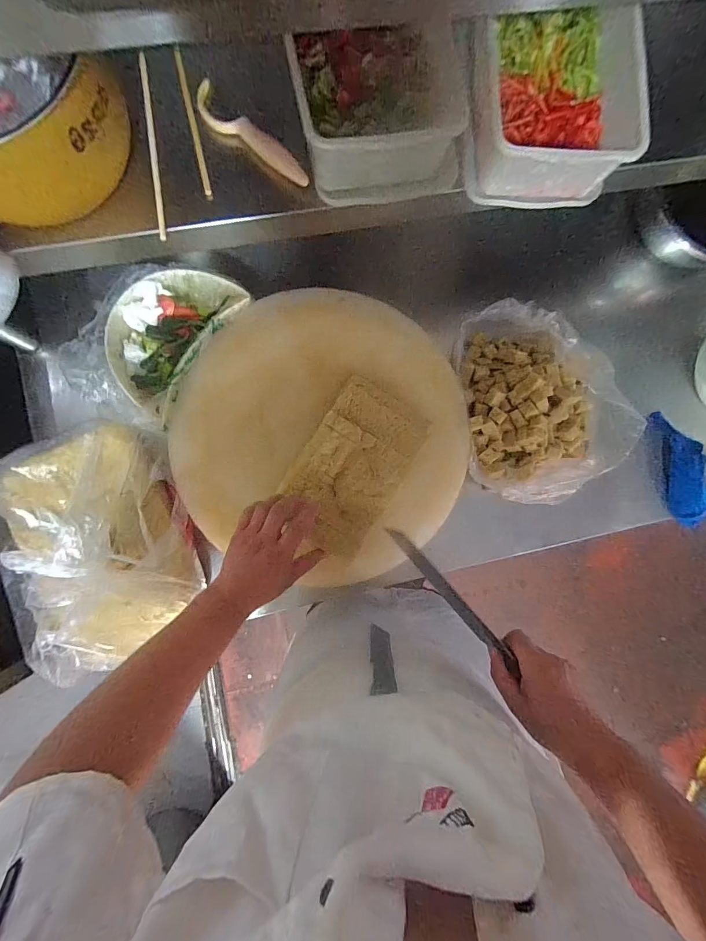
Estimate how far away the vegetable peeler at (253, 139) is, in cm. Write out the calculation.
Edge pixels: (197, 89), (307, 187)
Physical size ≈ 17.2 cm
Size in the image = √((307 − 197)² + (187 − 89)²) = 147 px
Focal length ≈ 370 px
Depth = focal length × physical size / size in the image = 370 × 17.2 / 147 = 43.3 cm
